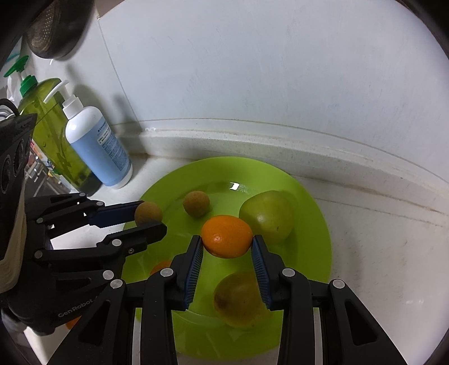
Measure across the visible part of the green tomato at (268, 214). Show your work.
Actual span ≈ 4.5 cm
Edges: (253, 196), (287, 236)
Span in pixels = √((287 - 253)² + (236 - 196)²) = 52 px
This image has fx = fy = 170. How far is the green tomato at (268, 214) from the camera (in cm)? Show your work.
Distance from the camera = focal length × actual span / span in pixels = 170 × 4.5 / 52 = 14.7 cm
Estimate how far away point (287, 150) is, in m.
0.185
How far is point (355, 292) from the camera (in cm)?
12.1
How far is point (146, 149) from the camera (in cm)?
25.9
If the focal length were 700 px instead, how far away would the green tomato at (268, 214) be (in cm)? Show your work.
Distance from the camera = focal length × actual span / span in pixels = 700 × 4.5 / 52 = 60.6 cm
